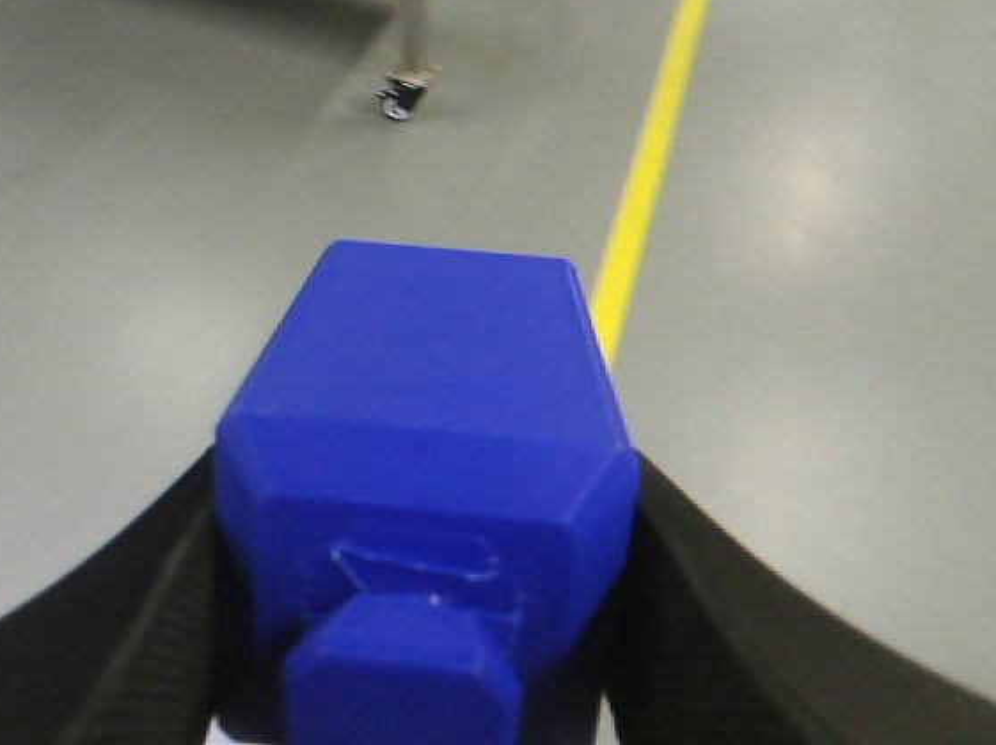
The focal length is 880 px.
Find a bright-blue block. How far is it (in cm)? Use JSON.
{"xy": [421, 442], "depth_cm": 10.4}
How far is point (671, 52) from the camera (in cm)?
200.2
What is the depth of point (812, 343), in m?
1.471
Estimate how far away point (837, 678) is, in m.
0.073
